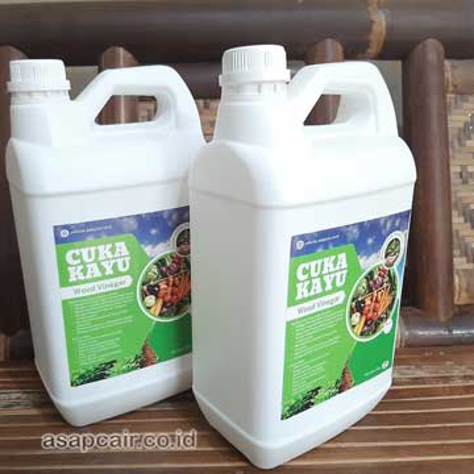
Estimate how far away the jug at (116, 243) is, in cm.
46.7
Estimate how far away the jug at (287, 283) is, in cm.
41.5
